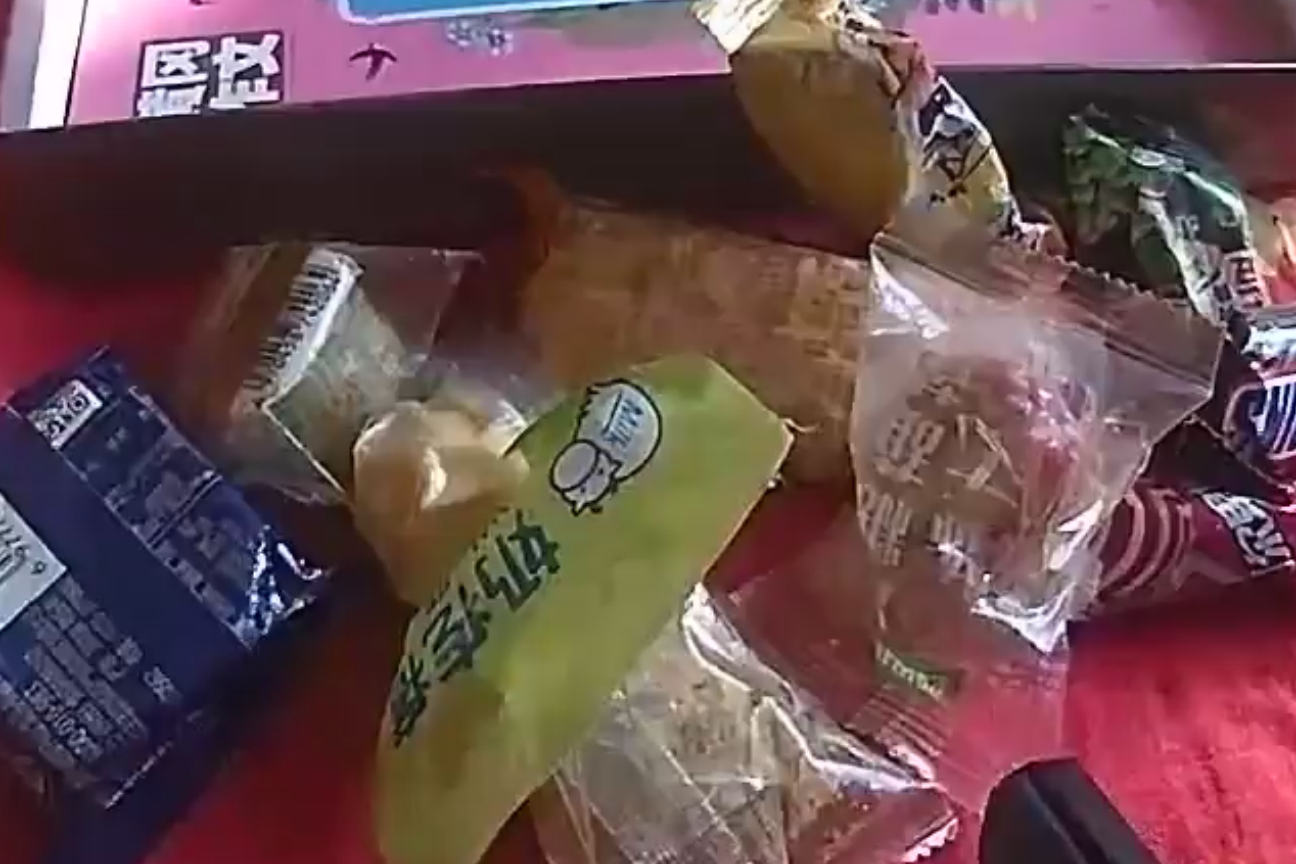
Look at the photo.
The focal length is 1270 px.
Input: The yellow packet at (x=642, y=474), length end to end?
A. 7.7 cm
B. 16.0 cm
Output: A.
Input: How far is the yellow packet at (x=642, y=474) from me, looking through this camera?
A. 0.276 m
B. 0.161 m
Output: B.
